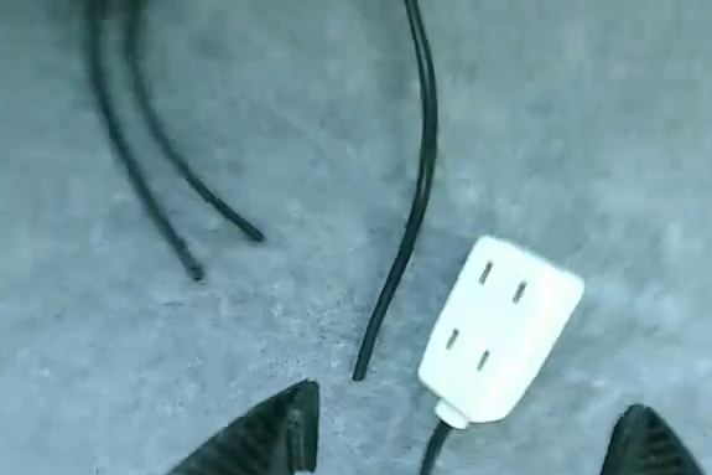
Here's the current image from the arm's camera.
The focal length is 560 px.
Q1. The white two-prong plug near <510, 304>, length end to end, in inches?
A1. 2.4 inches

Q2. need width of the white two-prong plug near <510, 304>
[inches]
A2. 1.3 inches

Q3. How far back from the lens is the white two-prong plug near <510, 304>, in inches?
A3. 6.4 inches

